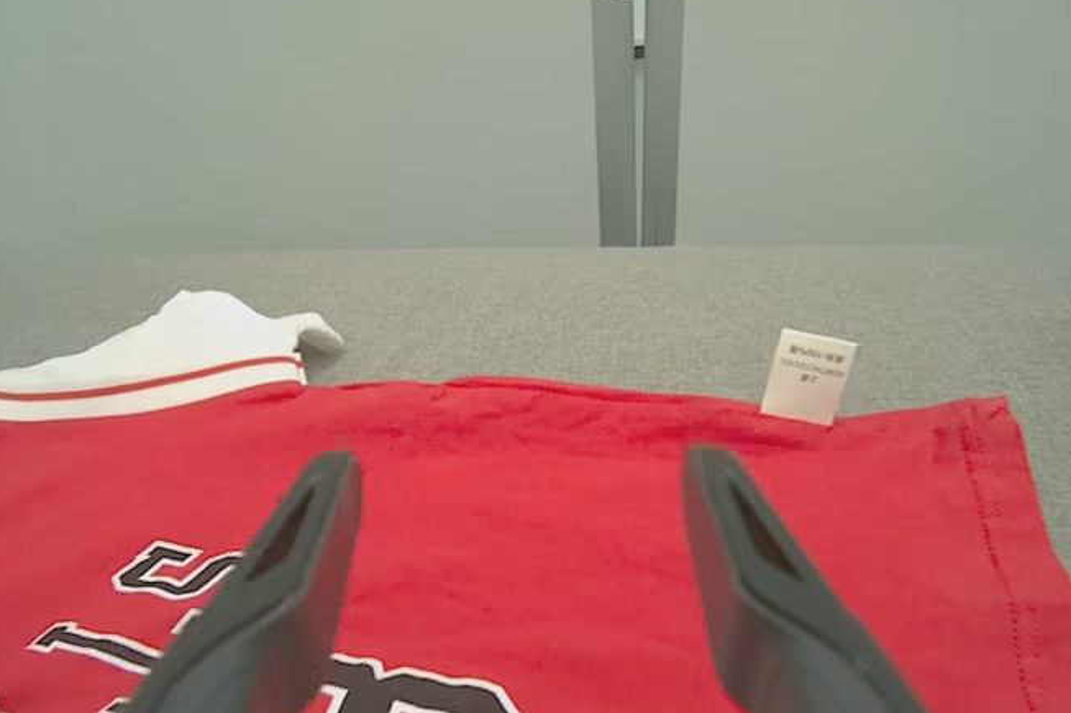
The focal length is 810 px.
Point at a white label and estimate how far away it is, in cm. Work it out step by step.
Pixel: (809, 372)
Opposite edges: (796, 418), (819, 336)
Apparent span = √((819 − 796)² + (418 − 336)²) = 85 px
True span ≈ 3.0 cm
Distance from the camera = focal length × true span / apparent span = 810 × 3.0 / 85 = 28.6 cm
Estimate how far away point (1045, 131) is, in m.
0.664
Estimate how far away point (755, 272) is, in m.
0.433
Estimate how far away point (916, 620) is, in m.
0.225
